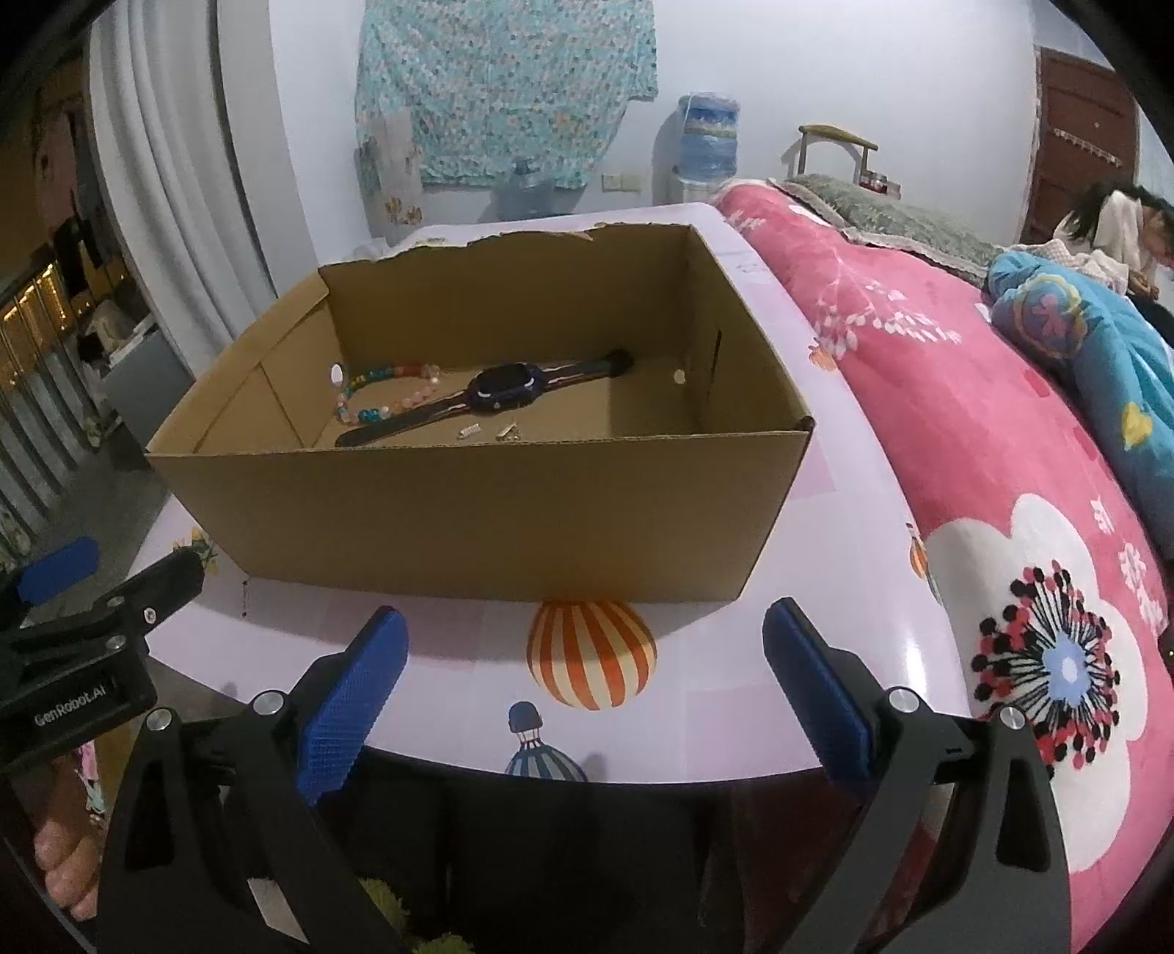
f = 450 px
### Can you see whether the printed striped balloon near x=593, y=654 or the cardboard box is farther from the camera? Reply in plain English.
Of the printed striped balloon near x=593, y=654 and the cardboard box, the one with the larger depth is the printed striped balloon.

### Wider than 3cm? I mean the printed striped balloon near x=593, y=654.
yes

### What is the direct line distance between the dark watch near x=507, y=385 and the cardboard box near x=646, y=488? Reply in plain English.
The estimated distance from the cardboard box near x=646, y=488 to the dark watch near x=507, y=385 is 19.5cm.

